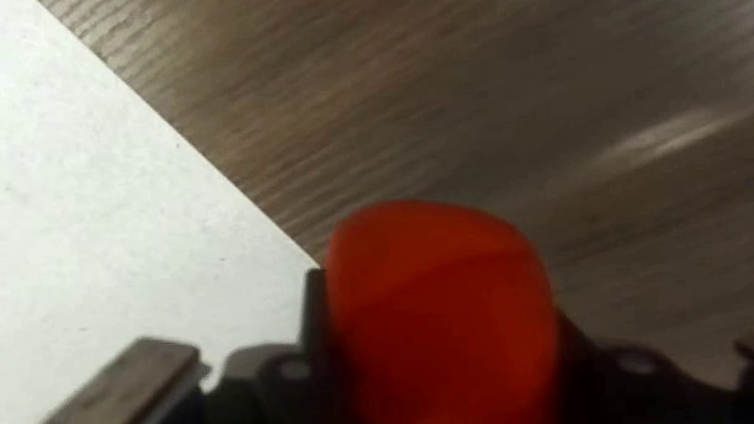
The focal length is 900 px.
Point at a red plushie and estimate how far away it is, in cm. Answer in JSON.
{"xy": [445, 301], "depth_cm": 14.0}
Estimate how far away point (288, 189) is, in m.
0.228
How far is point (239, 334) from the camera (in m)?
1.400
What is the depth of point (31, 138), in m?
1.169
